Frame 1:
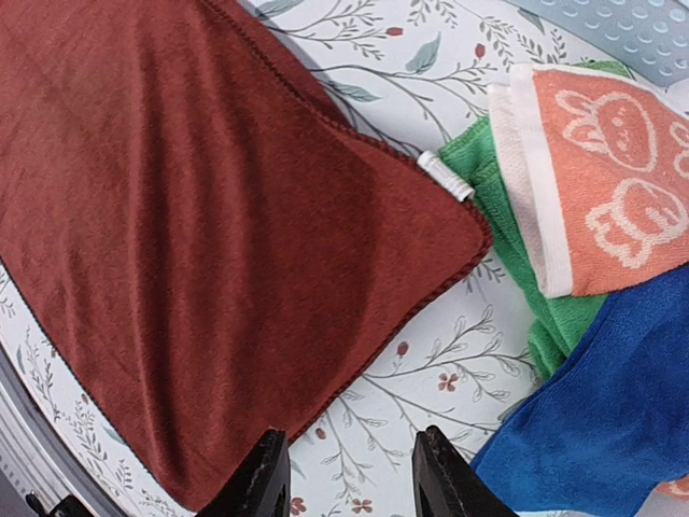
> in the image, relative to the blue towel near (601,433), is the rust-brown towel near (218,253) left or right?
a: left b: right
a: left
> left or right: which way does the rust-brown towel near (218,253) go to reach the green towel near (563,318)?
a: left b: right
b: right
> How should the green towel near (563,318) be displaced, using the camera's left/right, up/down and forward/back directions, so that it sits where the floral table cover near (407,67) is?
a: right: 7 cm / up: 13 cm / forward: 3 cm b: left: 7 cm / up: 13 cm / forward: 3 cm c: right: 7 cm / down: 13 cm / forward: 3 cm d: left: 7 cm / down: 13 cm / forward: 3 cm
b: left: 7 cm / up: 13 cm / forward: 3 cm
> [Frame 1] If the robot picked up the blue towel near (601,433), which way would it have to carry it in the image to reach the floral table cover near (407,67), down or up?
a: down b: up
b: up
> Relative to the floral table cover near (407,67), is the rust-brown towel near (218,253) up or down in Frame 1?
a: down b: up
a: down
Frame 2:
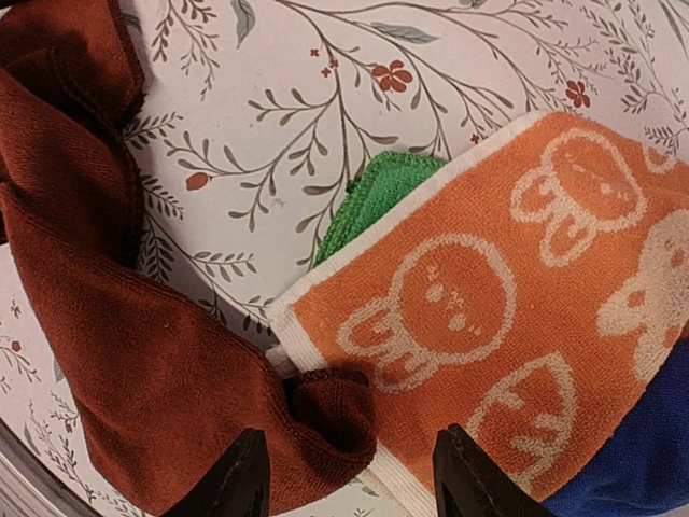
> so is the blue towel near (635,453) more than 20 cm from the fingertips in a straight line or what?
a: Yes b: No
b: No
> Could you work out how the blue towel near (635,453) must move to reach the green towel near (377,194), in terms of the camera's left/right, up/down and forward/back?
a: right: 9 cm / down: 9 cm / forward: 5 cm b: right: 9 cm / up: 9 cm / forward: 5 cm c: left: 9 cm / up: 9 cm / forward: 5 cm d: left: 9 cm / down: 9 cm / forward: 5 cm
c: left: 9 cm / up: 9 cm / forward: 5 cm
